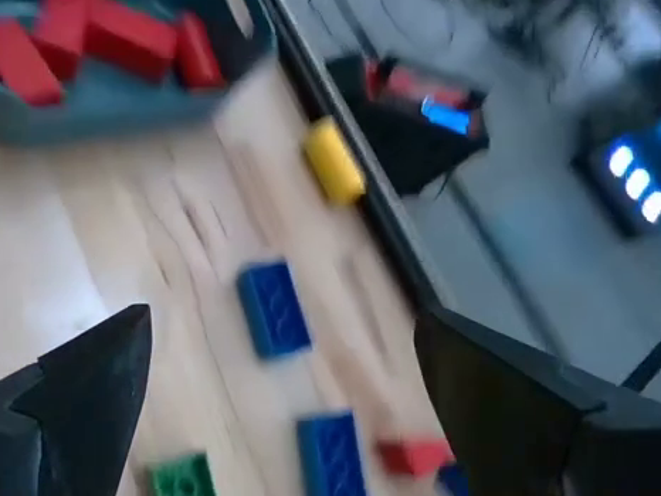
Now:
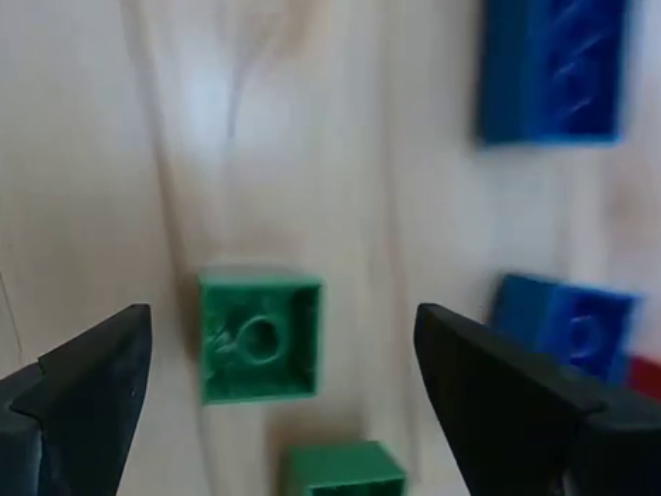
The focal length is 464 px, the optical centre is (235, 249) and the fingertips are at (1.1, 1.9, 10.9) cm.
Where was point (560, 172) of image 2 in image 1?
[306, 361]
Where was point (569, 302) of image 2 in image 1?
[323, 425]
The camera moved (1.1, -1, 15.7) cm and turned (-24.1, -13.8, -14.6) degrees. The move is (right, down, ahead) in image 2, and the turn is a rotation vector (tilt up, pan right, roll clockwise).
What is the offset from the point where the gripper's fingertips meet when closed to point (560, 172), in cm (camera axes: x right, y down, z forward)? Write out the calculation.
Match in image 1: (306, 361)
Lens distortion: small
Without the rotation = (306, 361) rotated by (24.1, 13.8, 14.6) degrees = (418, 195)
Parallax in x = 418 − 560 = -142 px
Pixels from centre = 418 − 235 = 183 px
Depth = (focal length × move right − pixels from centre × move ahead) / parallax = (464 × 1.1 − 183 × 15.7) / (-142) = (510.4 − 2873.1) / (-142) = -2362.7 / (-142) = 16.6 cm
Right of the camera ≈ 11.8 cm
Down from the camera ≈ -2.8 cm
From the fingertips = (right, down, depth) − fingertips = (11.8, -2.8, 16.6) − (1.1, 1.9, 10.9) = (10.7, -4.7, 5.7) cm
If I closed now, would that point be between the fingertips? no
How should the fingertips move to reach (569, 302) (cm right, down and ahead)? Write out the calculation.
Match in image 1: (323, 425)
Lens distortion: small
Without the rotation = (323, 425) rotated by (24.1, 13.8, 14.6) degrees = (412, 258)
Parallax in x = 412 − 569 = -157 px
Pixels from centre = 412 − 235 = 177 px
Depth = (focal length × move right − pixels from centre × move ahead) / parallax = (464 × 1.1 − 177 × 15.7) / (-157) = (510.4 − 2778.9) / (-157) = -2268.5 / (-157) = 14.4 cm
Right of the camera ≈ 10.5 cm
Down from the camera ≈ 1.7 cm
From the fingertips = (right, down, depth) − fingertips = (10.5, 1.7, 14.4) − (1.1, 1.9, 10.9) = (9.4, -0.2, 3.5) cm
If I closed now, would that point be between the fingertips? no
